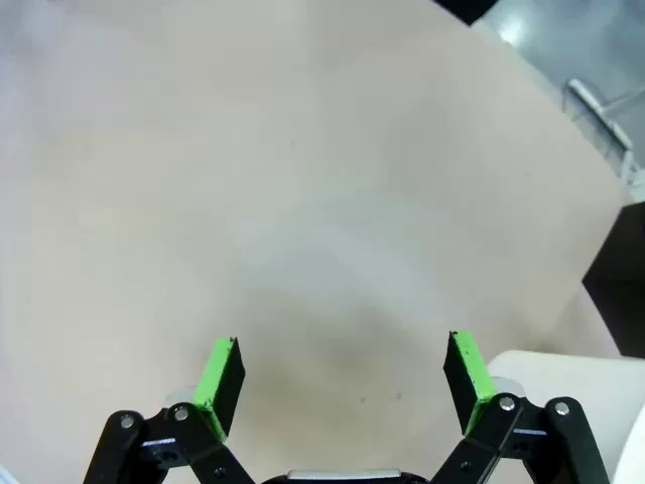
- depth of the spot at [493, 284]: 26.4 centimetres
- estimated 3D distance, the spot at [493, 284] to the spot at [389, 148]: 13.2 centimetres
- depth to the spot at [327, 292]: 24.8 centimetres
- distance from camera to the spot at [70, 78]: 23.7 centimetres
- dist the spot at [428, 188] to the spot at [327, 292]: 10.8 centimetres
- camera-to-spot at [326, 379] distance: 24.3 centimetres
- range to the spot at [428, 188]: 26.4 centimetres
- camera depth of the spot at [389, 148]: 26.3 centimetres
